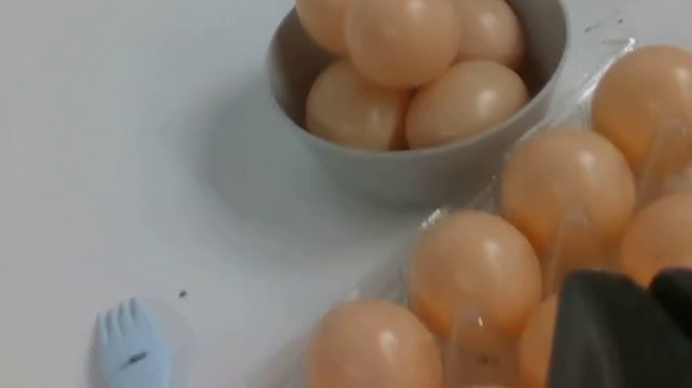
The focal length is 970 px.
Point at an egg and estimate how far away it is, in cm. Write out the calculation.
Position in the image: (401, 23)
Endpoints: (347, 30), (459, 30)
Span in the image = 459 - 347 = 112 px
Real span ≈ 4.4 cm
Distance = focal length * real span / span in the image = 970 * 4.4 / 112 = 38.1 cm
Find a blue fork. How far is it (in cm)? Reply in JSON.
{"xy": [135, 358], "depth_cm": 39.2}
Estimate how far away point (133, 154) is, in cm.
49.6
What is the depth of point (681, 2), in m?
0.46
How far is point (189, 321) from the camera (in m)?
0.41
